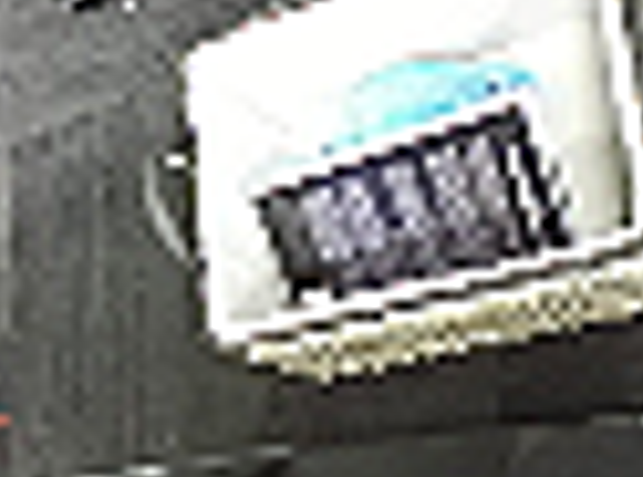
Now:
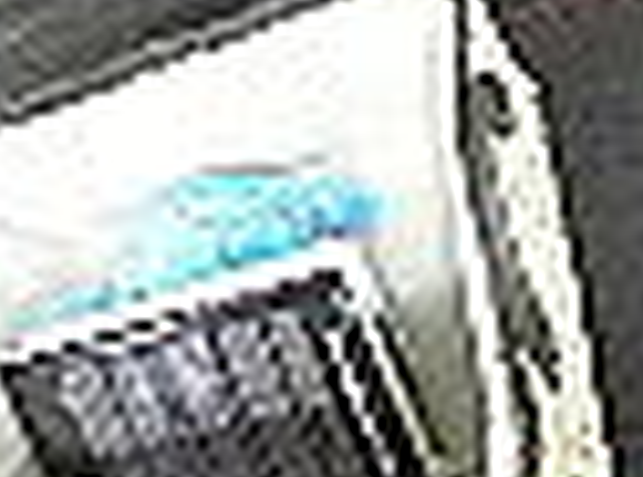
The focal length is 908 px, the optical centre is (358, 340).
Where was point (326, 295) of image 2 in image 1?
[511, 124]
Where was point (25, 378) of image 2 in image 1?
[278, 202]
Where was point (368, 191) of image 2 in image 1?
[528, 71]
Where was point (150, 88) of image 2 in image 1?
out of view
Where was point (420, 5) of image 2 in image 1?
out of view
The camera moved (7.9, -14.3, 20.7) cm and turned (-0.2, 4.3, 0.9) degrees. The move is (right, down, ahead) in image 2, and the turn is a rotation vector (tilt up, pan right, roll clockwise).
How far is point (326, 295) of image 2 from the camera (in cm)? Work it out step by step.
Match in image 1: (511, 124)
Lens distortion: small
Without the rotation = (511, 124) rotated by (0.2, -4.3, -0.9) degrees = (438, 121)
Parallax in y = 121 - 295 = -174 px
Pixels from centre = 121 - 340 = -219 px
Depth = (focal length · move down - pixels from centre · move ahead) / parallax = (908 · (-14.3) - (-219) · 20.7) / (-174) = (-12984.4 - (-4533.3)) / (-174) = -8451.1 / (-174) = 48.6 cm
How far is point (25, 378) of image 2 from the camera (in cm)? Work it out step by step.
Match in image 1: (278, 202)
Lens distortion: small
Without the rotation = (278, 202) rotated by (0.2, -4.3, -0.9) degrees = (206, 199)
Parallax in x = 206 - 25 = 181 px
Pixels from centre = 206 - 358 = -152 px
Depth = (focal length · move right - pixels from centre · move ahead) / parallax = (908 · 7.9 - (-152) · 20.7) / 181 = (7173.2 - (-3146.4)) / 181 = 10319.6 / 181 = 57.0 cm
